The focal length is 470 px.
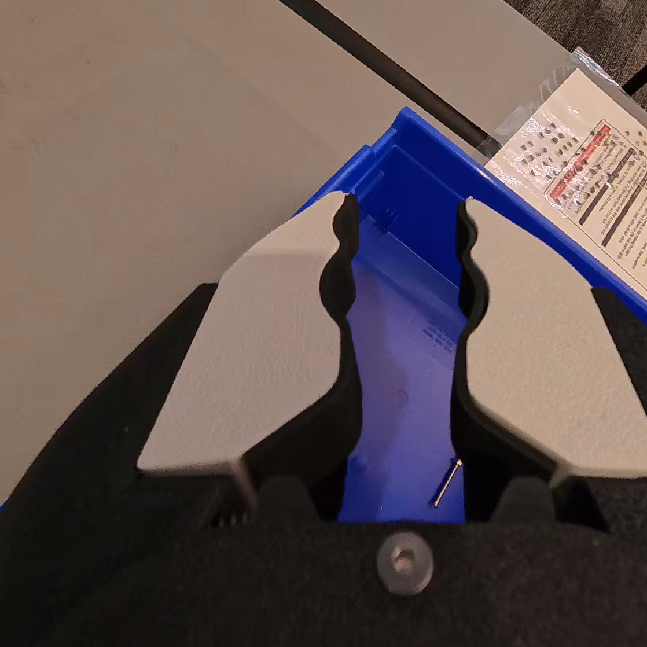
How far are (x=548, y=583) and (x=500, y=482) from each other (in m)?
0.023

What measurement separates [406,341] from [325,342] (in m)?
0.232

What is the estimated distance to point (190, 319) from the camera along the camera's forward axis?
9.0 cm

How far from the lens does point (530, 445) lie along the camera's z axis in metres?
0.064

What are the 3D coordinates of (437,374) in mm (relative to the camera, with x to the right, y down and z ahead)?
(77, 31, 306)

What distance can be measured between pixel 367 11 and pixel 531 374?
0.400 meters

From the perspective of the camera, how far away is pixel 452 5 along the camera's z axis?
378mm

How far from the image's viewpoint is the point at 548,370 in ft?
0.237

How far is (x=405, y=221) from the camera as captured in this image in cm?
29.7

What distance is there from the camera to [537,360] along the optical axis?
7.4 cm

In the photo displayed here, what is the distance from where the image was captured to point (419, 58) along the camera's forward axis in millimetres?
359

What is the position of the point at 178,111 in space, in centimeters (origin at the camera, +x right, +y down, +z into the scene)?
(-9.5, -14.5, 31.8)

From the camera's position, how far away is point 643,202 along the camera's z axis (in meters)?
0.363

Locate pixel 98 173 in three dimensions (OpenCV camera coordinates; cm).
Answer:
(-13.2, -9.4, 30.3)

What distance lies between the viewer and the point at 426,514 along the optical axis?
0.947 ft

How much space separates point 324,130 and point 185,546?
0.320 meters
